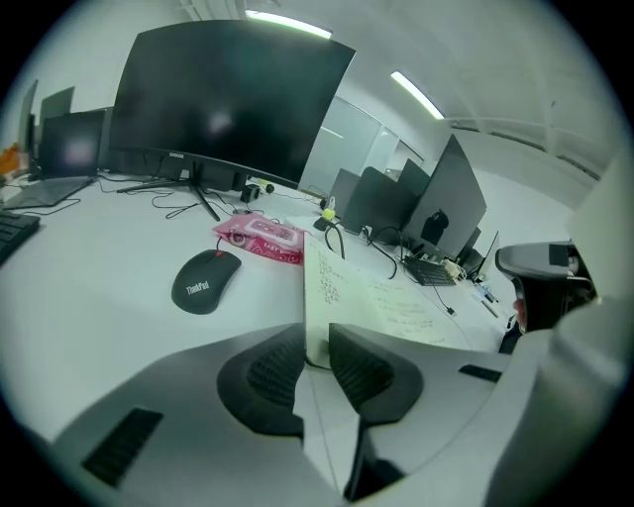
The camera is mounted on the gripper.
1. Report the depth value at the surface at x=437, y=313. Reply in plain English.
The z-distance from the camera to the surface at x=437, y=313 is 32.4 cm.
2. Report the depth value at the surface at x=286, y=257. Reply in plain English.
The z-distance from the camera to the surface at x=286, y=257 is 25.2 cm.
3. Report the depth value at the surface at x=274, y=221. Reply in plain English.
The z-distance from the camera to the surface at x=274, y=221 is 41.0 cm.
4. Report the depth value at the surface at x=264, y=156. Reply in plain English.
The z-distance from the camera to the surface at x=264, y=156 is 29.3 cm.
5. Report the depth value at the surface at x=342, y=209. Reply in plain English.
The z-distance from the camera to the surface at x=342, y=209 is 71.6 cm.
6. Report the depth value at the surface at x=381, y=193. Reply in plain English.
The z-distance from the camera to the surface at x=381, y=193 is 51.5 cm.
